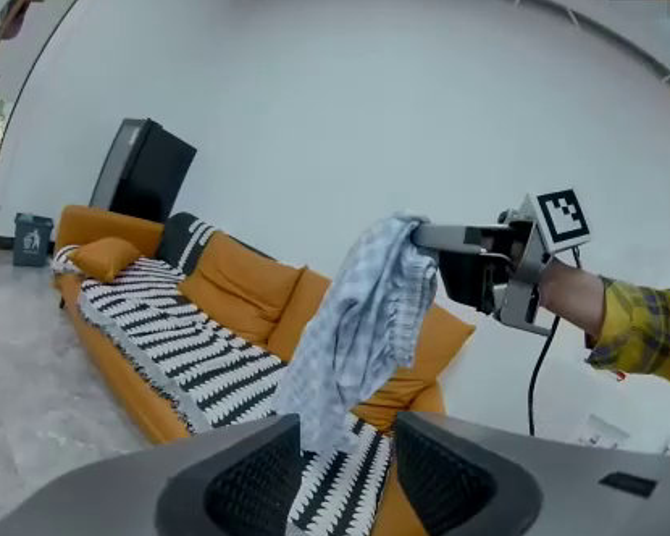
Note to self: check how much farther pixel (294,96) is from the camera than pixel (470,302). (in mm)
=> Around 946 millimetres, I think.
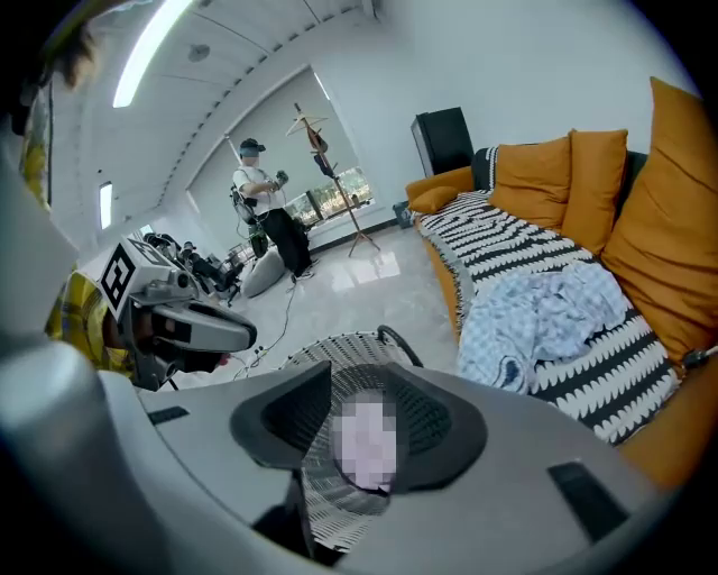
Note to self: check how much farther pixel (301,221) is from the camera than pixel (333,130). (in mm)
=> Around 821 millimetres, I think.
